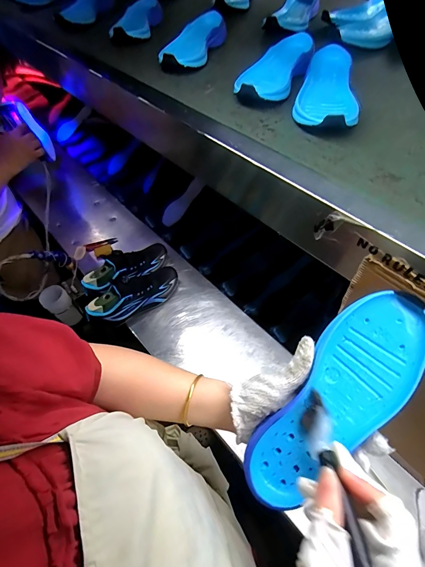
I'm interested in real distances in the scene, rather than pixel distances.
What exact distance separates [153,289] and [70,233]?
426 mm

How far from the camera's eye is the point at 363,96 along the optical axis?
49.6 cm

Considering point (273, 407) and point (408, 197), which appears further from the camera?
point (408, 197)

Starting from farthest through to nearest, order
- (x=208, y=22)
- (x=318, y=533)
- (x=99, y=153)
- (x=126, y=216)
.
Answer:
(x=99, y=153), (x=126, y=216), (x=208, y=22), (x=318, y=533)

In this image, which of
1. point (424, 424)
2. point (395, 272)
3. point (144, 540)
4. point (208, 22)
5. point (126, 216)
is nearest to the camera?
point (144, 540)

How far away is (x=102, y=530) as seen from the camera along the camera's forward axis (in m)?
0.18

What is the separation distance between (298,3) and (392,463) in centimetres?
111.3

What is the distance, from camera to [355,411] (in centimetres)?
29.7

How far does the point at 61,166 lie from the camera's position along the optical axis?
3.723 ft

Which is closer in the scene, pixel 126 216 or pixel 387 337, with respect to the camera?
pixel 387 337

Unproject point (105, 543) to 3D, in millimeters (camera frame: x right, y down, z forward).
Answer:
(-63, 152, 175)

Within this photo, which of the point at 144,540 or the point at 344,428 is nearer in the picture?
the point at 144,540

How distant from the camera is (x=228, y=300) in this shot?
78.5cm

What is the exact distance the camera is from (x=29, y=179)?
107.4cm

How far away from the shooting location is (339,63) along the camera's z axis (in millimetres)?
534

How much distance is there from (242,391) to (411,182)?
1.092 feet

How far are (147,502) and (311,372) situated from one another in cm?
18.8

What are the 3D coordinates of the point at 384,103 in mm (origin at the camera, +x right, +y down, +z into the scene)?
(279, -293, 487)

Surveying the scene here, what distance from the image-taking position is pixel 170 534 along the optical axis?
0.663ft

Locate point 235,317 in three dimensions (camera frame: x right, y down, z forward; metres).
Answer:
(0.058, 0.086, 0.754)

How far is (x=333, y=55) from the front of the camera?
53.9 cm

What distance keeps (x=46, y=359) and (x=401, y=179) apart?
17.79 inches

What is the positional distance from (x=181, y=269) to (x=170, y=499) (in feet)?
2.17
